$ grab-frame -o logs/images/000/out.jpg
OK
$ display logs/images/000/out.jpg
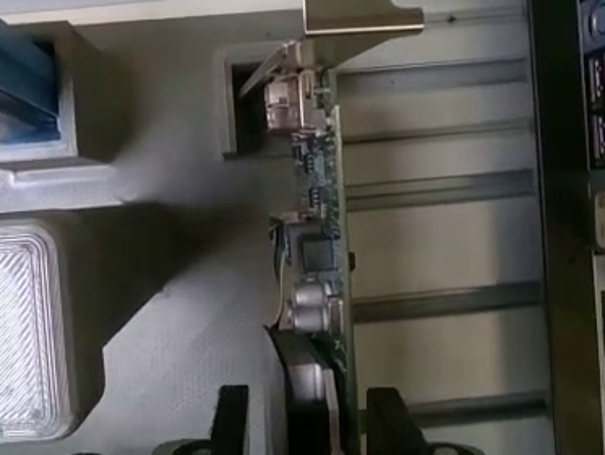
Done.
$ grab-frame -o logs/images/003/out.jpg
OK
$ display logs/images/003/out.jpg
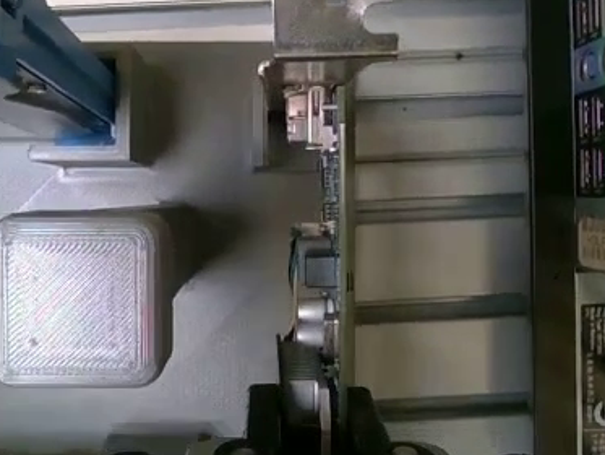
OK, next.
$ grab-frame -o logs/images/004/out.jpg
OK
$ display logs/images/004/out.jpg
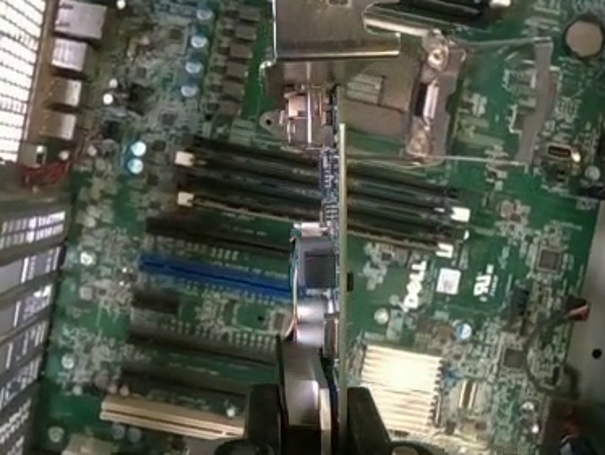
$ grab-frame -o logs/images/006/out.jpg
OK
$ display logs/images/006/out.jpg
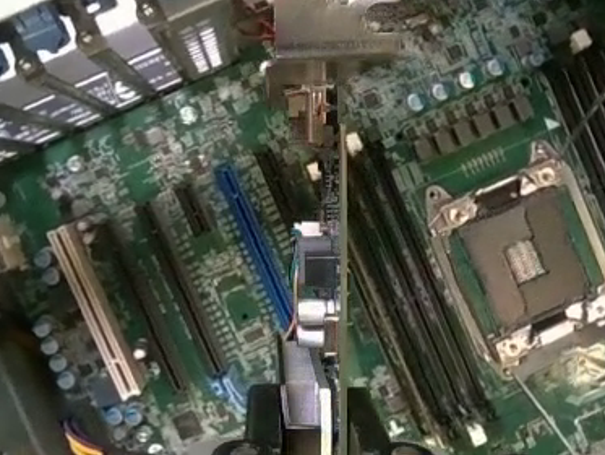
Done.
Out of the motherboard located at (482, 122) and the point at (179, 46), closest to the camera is the point at (179, 46).
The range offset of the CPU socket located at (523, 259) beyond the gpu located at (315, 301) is 16.7 cm.
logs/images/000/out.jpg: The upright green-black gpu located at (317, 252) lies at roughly 15.1 cm from the camera.
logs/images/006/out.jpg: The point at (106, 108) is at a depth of 27.5 cm.
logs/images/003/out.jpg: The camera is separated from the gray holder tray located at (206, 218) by 23.9 cm.
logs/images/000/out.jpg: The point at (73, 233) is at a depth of 8.3 cm.
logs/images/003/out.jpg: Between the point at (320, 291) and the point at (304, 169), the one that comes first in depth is the point at (320, 291).
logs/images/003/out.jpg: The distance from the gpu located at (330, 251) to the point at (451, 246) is 11.9 cm.
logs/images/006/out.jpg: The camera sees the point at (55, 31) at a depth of 17.8 cm.
